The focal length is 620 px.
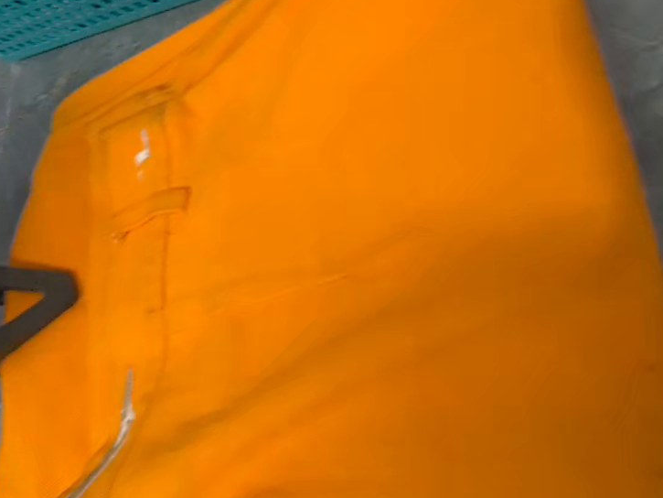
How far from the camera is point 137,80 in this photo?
1.034 feet

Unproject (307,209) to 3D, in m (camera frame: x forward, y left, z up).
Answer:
(0.241, 0.011, 0.014)

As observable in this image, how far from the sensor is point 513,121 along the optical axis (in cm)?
20.5

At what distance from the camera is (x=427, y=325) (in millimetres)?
197

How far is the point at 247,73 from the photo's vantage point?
0.273 meters

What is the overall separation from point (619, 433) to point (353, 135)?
126 millimetres

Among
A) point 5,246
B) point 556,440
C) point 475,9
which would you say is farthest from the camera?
point 5,246

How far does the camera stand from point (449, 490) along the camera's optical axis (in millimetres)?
179

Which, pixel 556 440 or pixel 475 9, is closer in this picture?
pixel 556 440

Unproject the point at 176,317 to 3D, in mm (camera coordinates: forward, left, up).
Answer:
(264, 70, -28)

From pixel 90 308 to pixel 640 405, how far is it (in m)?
0.234

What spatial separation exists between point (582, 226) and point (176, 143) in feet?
0.602

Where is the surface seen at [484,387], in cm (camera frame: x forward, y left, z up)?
(18.5, -4.3, -3.8)

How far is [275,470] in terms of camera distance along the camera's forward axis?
0.650ft

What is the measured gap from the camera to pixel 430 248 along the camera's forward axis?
21.0 cm

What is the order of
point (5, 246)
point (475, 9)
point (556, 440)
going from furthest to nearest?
1. point (5, 246)
2. point (475, 9)
3. point (556, 440)

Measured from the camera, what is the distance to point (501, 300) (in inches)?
7.55

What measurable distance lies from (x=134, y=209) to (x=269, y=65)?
0.304 feet

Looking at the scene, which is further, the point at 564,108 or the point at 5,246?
the point at 5,246

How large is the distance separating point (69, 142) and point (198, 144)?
98mm

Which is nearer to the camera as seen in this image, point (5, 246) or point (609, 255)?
point (609, 255)

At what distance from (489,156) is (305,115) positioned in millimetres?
77

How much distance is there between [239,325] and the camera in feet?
0.799
